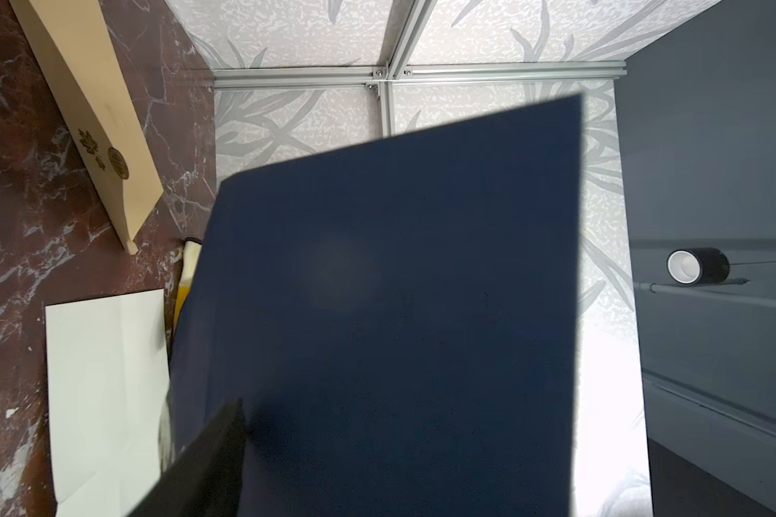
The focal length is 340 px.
the paper located at (105,335) from gripper fingertips: 12.4 inches.
